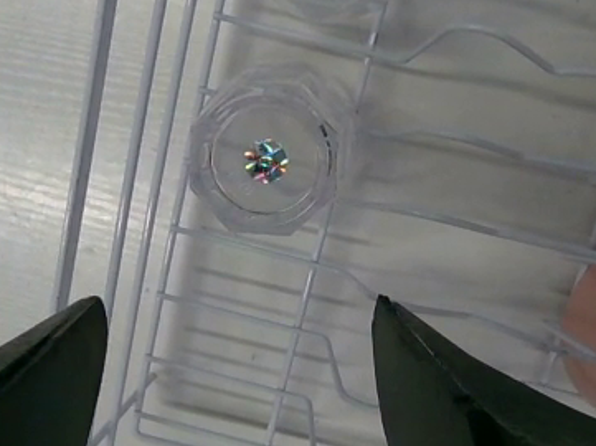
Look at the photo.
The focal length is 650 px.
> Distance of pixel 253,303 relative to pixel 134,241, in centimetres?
6.2cm
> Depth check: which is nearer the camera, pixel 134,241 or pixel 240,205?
Pixel 240,205
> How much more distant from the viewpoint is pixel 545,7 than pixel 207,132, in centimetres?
7.6cm
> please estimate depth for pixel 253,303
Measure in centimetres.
30.5cm
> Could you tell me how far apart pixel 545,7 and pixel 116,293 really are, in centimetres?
22.6cm
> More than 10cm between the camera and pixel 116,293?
Yes
